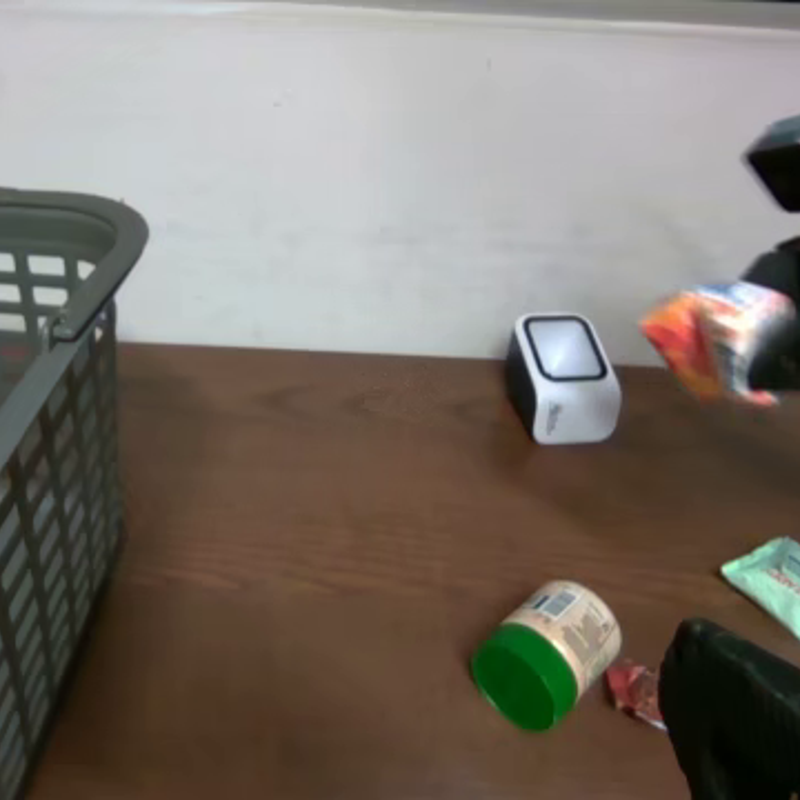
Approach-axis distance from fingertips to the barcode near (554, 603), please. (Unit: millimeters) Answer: About 306 mm, forward only.
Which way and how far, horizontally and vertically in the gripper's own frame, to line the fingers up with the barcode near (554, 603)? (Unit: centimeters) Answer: Move 16.3 cm right and 26.3 cm down.
